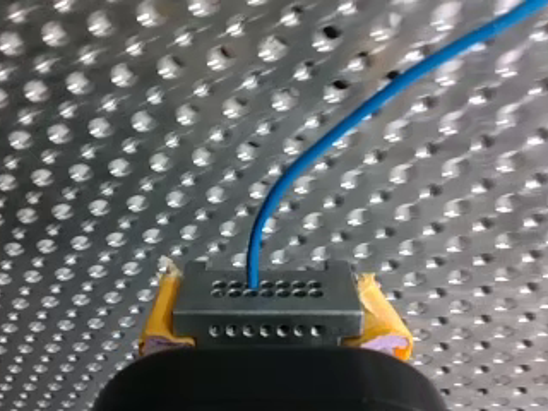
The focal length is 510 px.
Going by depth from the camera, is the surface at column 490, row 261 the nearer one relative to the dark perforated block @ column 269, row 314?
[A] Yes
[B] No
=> [B]
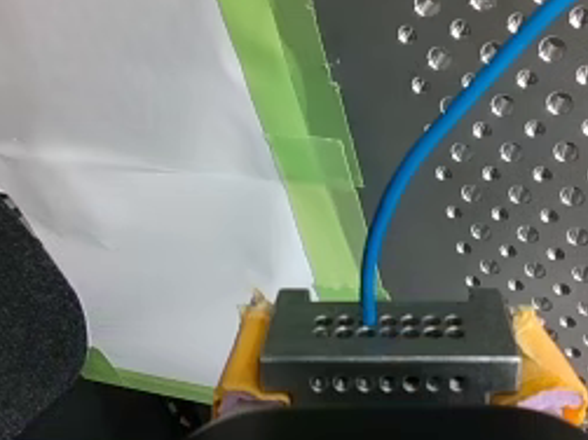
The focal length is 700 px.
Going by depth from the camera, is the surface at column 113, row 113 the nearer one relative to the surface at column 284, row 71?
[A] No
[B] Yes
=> [A]
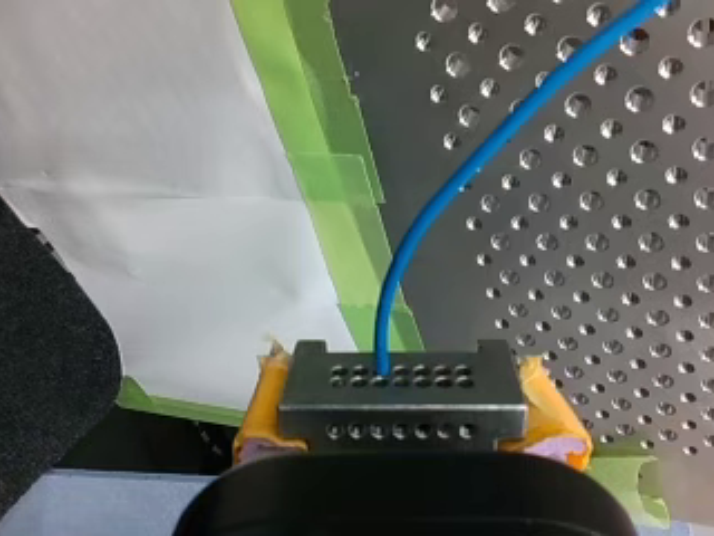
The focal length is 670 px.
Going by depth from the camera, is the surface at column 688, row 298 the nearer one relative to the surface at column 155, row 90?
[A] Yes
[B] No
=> [A]
